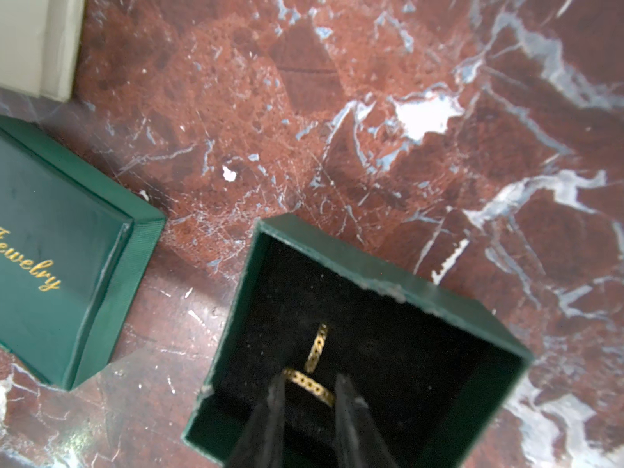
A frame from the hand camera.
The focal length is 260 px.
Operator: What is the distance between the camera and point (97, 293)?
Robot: That's 10.5 cm.
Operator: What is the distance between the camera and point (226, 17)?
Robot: That's 10.2 cm.
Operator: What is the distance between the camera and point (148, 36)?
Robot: That's 10.8 cm.
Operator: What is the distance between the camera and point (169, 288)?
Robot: That's 12.3 cm.
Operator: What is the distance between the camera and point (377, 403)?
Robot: That's 10.9 cm.
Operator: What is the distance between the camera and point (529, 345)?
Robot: That's 10.0 cm.
